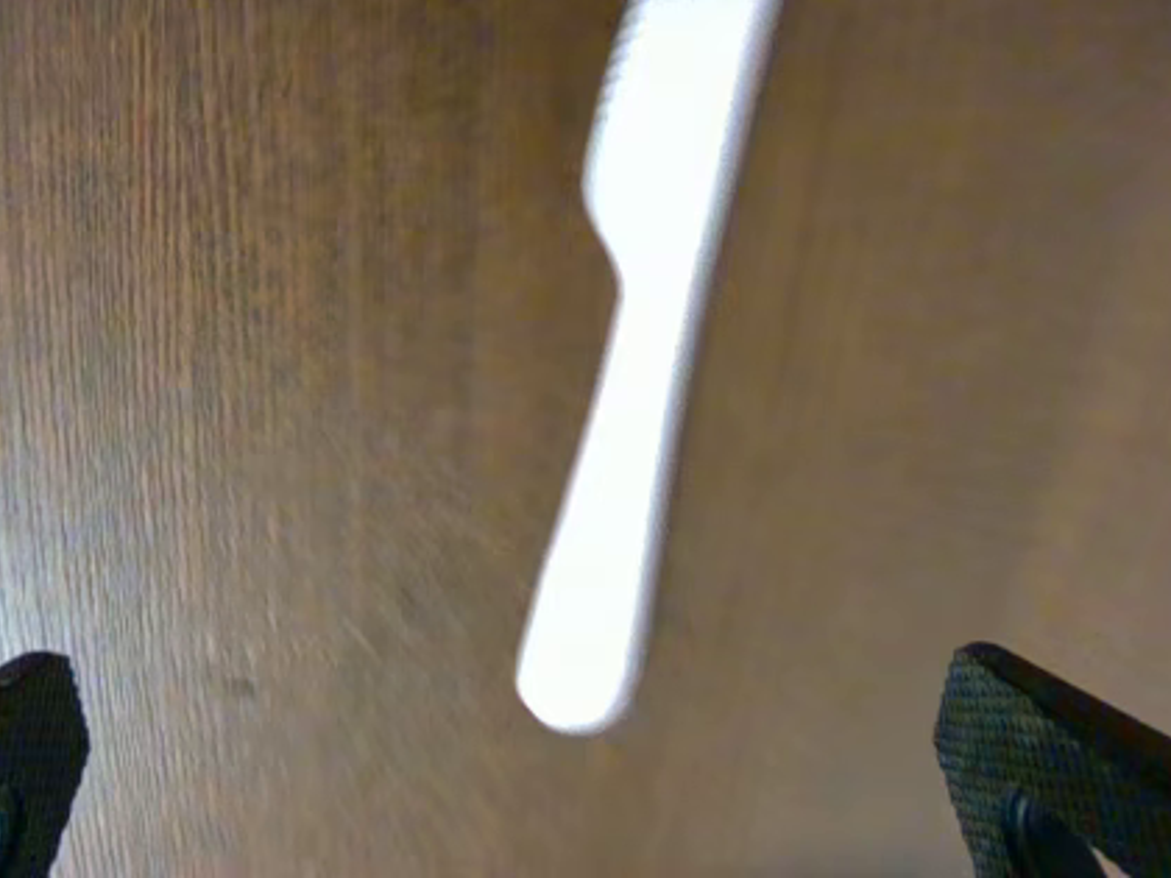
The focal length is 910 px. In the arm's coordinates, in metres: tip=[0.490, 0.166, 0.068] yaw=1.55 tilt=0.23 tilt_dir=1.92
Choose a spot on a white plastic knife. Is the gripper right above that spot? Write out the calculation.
White plastic knife: pixel (692, 45)
Where the gripper would land: (426, 418)
Gap right in the image ~ 0.045 m
Gap up in the image ~ 0.063 m
Image right, in the arm's axes = (cos(yaw), sin(yaw)) = (cos(1.55), sin(1.55)) = (0.021, 1.000)
Image up, in the arm's axes = (-sin(yaw), cos(yaw)) = (-1.000, 0.021)
Move = gap right * image right + gap up * image up = 0.045 * (0.021, 1.000) + 0.063 * (-1.000, 0.021) = (-0.062, 0.046) m
New position = tip + move = (0.490, 0.166) + (-0.062, 0.046) = (0.428, 0.212) m
Length of the move = sqrt((-0.062)**2 + 0.046**2) = 0.077 m
Lined up (within 0.02 m)? 0.077 >= 0.02, so no
